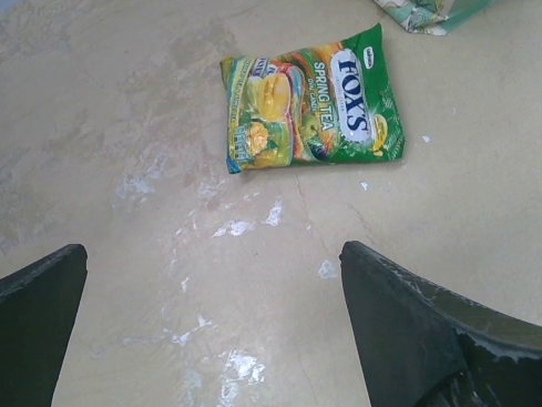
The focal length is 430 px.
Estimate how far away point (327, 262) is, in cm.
38.5
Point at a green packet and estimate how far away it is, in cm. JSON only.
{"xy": [317, 103], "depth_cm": 40.0}
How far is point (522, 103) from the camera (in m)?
0.39
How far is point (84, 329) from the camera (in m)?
0.42
